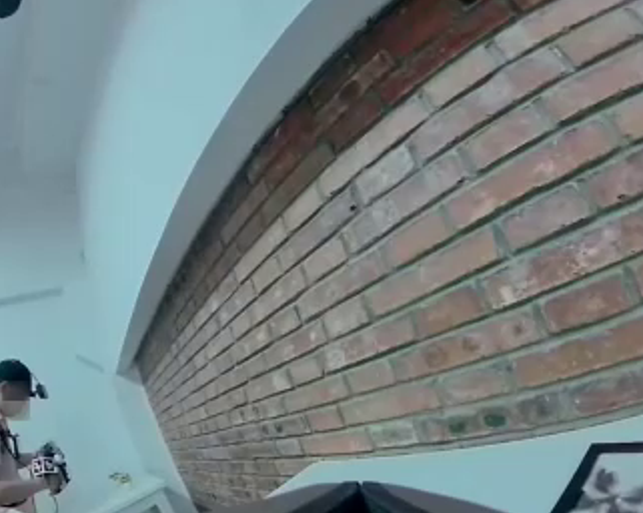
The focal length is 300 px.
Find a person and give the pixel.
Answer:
[5,453]

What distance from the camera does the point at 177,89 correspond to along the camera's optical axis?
71.0 centimetres

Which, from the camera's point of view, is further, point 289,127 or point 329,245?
point 289,127

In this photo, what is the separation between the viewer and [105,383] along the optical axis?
1694mm

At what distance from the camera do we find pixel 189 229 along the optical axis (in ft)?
2.717

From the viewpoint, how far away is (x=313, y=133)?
59.1 centimetres

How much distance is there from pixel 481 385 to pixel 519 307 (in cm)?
12.7

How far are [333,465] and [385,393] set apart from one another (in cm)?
22.9

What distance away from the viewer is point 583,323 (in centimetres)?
27.6

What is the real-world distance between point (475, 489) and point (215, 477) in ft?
4.273

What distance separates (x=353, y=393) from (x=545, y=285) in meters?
0.385

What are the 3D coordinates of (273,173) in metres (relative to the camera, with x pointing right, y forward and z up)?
(-0.104, 0.678, 0.181)

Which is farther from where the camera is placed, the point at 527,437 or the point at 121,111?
the point at 121,111

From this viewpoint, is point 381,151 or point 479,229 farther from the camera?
point 381,151

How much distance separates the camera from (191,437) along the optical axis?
1241 millimetres

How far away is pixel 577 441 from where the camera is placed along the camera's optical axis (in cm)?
23.5

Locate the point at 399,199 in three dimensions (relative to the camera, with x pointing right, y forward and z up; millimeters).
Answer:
(117, 465, 90)

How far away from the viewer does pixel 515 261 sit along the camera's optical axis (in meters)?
0.342
